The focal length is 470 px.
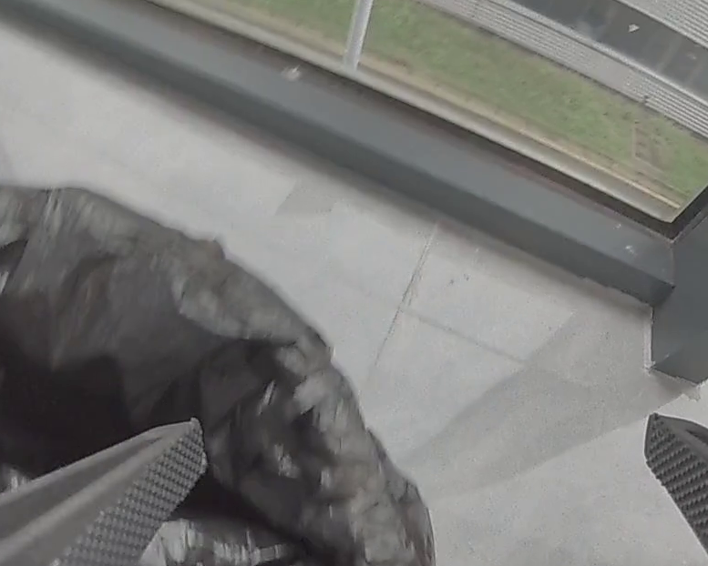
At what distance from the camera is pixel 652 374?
0.426 meters

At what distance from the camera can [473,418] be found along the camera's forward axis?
38.8 cm

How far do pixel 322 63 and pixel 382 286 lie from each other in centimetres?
26.3

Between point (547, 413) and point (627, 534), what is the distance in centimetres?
12.8

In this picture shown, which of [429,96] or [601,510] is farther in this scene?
[429,96]

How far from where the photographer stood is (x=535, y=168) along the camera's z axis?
0.478 m

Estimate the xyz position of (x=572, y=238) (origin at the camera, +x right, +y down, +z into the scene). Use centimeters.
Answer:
(21.7, -3.9, 44.2)

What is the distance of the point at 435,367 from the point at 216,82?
0.363 metres

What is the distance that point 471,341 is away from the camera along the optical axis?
0.419m

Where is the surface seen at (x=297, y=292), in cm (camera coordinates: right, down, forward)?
(-4.9, 0.9, 41.4)

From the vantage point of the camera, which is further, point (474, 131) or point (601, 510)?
point (474, 131)

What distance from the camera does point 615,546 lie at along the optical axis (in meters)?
0.344

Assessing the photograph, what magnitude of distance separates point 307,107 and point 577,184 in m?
0.304

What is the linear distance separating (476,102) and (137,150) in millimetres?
355

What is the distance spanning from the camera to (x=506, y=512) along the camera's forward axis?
352 millimetres

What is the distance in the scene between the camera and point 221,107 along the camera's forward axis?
19.31 inches

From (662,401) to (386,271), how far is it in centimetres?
30.4

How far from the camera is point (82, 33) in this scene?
49.5 cm

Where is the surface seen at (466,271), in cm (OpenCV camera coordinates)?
(10.8, -0.9, 45.3)

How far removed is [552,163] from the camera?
47.5cm
